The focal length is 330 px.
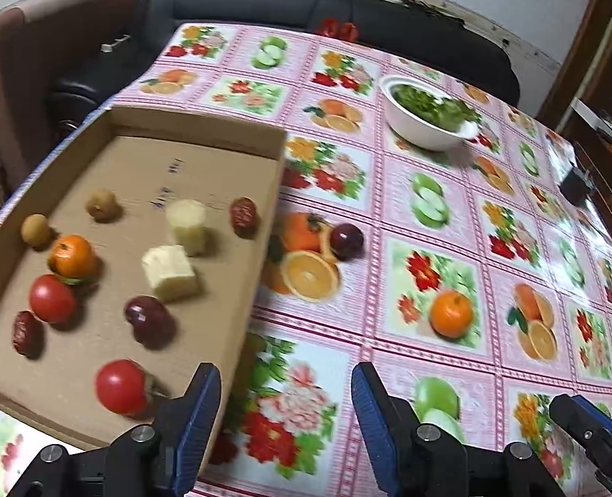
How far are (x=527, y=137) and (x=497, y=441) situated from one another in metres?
0.584

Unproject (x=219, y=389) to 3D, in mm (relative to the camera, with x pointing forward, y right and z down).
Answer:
(103, -30, 49)

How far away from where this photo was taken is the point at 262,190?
29.5 centimetres

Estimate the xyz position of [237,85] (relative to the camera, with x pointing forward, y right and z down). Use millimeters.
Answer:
(426, -95, -239)

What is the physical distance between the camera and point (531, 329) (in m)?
0.263

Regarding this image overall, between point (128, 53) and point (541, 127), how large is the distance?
1540 millimetres

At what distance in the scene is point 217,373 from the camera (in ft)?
0.334

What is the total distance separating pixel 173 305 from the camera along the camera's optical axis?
0.672 feet

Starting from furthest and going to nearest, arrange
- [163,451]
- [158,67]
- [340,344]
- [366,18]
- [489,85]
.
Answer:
[489,85], [366,18], [158,67], [340,344], [163,451]

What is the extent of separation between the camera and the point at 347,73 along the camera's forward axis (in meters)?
0.471

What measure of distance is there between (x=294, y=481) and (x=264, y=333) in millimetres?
99

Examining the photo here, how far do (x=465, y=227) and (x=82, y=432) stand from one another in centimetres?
38.7

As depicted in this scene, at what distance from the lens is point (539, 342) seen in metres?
0.255

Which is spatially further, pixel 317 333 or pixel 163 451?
pixel 317 333

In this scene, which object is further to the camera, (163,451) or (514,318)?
(514,318)

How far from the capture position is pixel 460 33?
118.6 cm

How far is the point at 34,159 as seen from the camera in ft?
3.231

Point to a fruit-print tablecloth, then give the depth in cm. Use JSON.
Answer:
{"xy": [486, 267], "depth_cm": 30.1}
